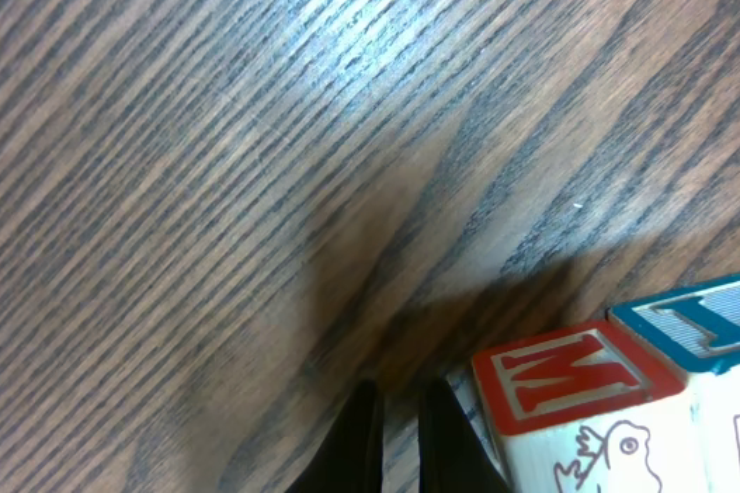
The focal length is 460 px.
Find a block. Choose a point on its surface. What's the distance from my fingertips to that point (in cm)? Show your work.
Where the fingertips would meet: pixel (391, 403), depth ~ 9.5 cm
Block: pixel (586, 401), depth ~ 7.1 cm
Forward = object depth - fingertip depth = 7.1 - 9.5 = -2.4 cm
Right of the fingertips ~ 3.1 cm
Down from the fingertips ~ -0.9 cm
Distance = sqrt(forward**2 + right**2 + down**2) = sqrt((-2.4)**2 + 3.1**2 + (-0.9)**2) = 4.0 cm
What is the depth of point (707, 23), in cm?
8.4
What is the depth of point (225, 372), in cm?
10.0
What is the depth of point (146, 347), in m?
0.098
